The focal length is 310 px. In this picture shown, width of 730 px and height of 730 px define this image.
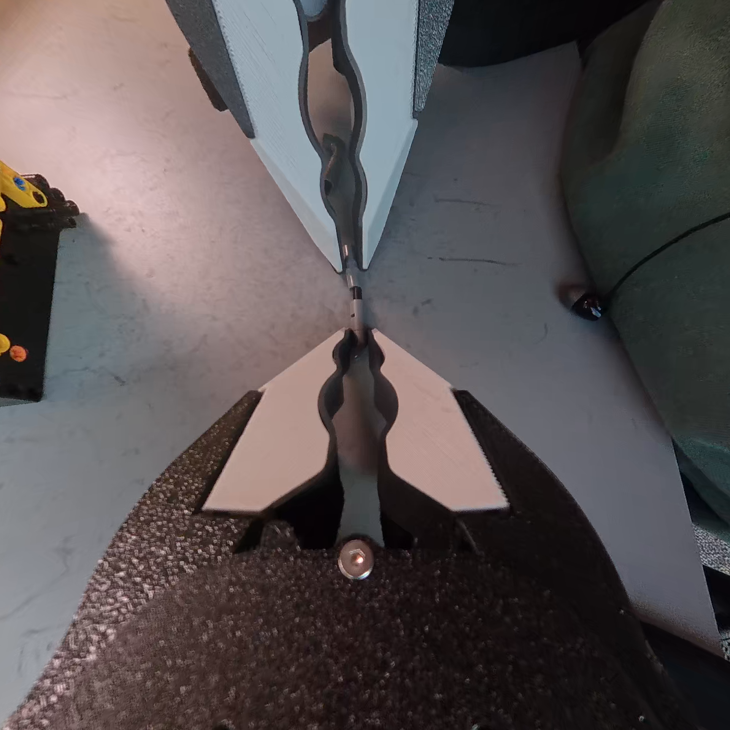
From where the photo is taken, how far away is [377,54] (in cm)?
10.5

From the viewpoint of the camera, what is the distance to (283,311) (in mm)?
157

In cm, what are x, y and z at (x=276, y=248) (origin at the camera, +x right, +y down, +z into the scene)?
(-4.7, -6.2, 16.5)

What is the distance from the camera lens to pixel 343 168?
0.178m

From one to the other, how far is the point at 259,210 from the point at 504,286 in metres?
0.140

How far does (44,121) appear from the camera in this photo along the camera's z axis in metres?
0.176

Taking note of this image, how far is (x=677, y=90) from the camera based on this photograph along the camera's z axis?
0.130 m

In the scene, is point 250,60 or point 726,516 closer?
point 250,60

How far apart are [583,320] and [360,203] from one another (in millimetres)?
129

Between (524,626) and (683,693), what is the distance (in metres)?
0.138

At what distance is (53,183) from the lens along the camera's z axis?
6.60 inches

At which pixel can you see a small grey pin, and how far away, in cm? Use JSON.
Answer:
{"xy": [357, 312], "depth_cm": 15.3}

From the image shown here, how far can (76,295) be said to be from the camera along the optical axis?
15.4 centimetres

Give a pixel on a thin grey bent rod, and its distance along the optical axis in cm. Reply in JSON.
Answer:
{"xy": [349, 274], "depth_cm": 16.1}

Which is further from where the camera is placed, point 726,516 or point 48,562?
point 726,516

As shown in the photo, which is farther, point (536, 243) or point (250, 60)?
point (536, 243)

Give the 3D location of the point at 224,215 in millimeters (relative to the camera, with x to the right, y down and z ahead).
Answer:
(-77, -82, 168)

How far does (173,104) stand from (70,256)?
109 millimetres

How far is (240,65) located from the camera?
3.96 inches
